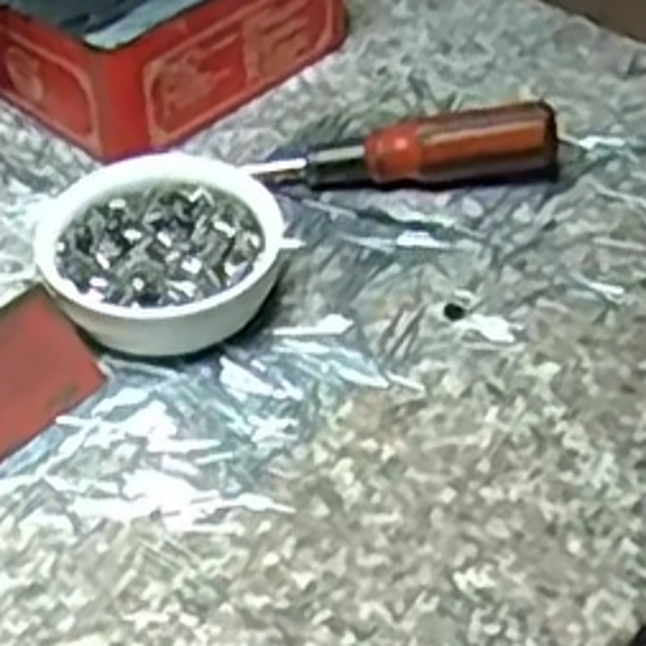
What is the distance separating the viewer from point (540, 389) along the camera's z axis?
42.9cm

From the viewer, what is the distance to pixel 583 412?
42.2 cm

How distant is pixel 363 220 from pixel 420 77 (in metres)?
0.089

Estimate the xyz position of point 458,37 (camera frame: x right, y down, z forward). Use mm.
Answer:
(52, -110, 572)

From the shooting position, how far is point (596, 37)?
1.852 feet

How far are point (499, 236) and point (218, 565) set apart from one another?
0.515ft

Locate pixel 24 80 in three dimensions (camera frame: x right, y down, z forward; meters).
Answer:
(-0.107, -0.087, 0.524)

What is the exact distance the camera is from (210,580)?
0.380m

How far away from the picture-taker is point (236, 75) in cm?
52.9

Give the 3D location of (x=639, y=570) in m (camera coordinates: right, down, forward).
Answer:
(0.079, 0.062, 0.381)

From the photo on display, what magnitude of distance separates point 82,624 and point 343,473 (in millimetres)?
83

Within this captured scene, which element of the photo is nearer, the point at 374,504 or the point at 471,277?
the point at 374,504

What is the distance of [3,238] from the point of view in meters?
0.486

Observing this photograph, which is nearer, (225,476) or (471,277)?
(225,476)

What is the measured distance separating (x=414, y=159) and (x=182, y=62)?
0.086m

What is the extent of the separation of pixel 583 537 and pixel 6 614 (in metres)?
0.150

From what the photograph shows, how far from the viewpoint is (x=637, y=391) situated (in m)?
0.428

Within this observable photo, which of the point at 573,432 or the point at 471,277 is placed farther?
the point at 471,277

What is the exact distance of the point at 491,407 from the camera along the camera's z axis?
1.390 ft

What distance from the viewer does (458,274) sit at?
0.467 meters

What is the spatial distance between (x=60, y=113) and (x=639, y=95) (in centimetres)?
20.7
